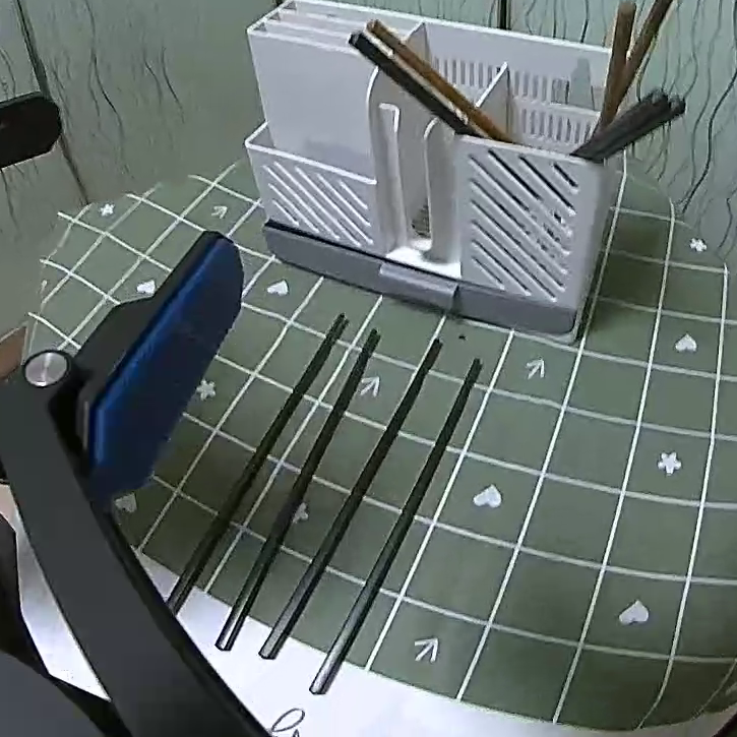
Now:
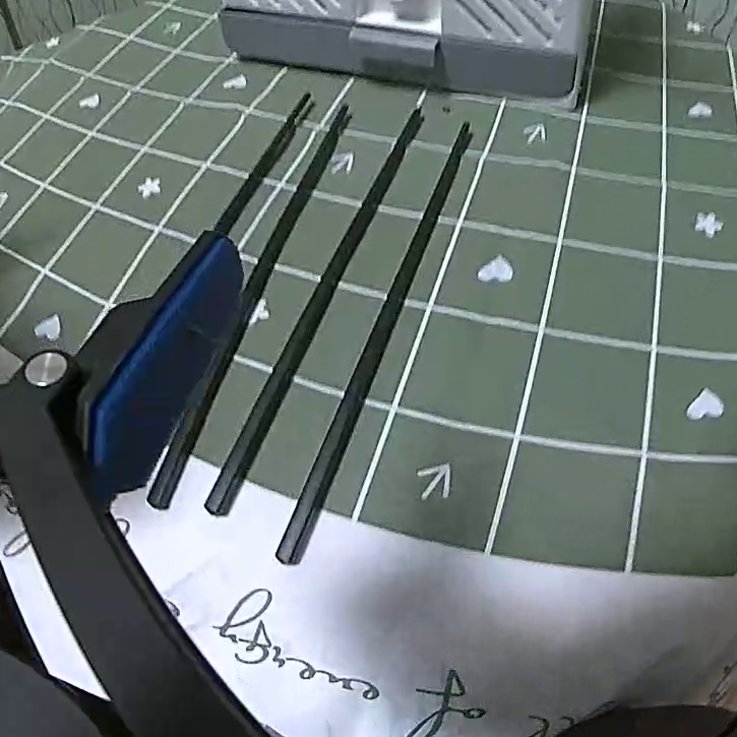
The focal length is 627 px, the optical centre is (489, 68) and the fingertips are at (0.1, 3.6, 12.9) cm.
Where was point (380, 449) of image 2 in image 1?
[389, 624]
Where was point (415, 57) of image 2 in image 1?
[436, 295]
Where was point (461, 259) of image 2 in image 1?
[461, 485]
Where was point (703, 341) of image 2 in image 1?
[644, 563]
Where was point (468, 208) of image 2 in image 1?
[471, 440]
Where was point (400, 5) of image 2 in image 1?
[424, 251]
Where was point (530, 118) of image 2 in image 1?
[533, 351]
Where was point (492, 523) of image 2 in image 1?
[464, 680]
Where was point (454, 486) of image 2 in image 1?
[440, 654]
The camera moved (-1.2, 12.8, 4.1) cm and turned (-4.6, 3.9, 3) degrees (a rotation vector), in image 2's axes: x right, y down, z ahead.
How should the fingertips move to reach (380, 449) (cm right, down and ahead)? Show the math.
In image 1: (389, 624)
Lens distortion: too large to triangulate
Depth ≈ 20.0 cm
Right of the camera ≈ -4.1 cm
Down from the camera ≈ 14.2 cm
Offset = (right, down, depth) − fingertips = (-4.1, 14.2, 20.0) − (0.1, 3.6, 12.9) = (-4.2, 10.6, 7.1) cm
Between the fingers? no
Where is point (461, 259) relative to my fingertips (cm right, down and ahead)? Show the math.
In image 1: (461, 485)
Lens distortion: too large to triangulate
Depth ≈ 27.6 cm
Right of the camera ≈ -1.3 cm
Down from the camera ≈ 8.7 cm
Offset = (right, down, depth) − fingertips = (-1.3, 8.7, 27.6) − (0.1, 3.6, 12.9) = (-1.4, 5.1, 14.7) cm
Between the fingers? no
